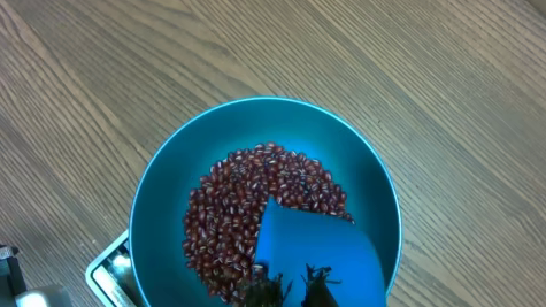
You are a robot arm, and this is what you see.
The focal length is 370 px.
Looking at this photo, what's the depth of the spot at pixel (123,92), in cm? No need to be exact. 36
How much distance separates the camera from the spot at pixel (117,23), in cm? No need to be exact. 37
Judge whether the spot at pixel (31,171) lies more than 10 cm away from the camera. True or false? true
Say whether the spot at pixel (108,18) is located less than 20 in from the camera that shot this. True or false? true
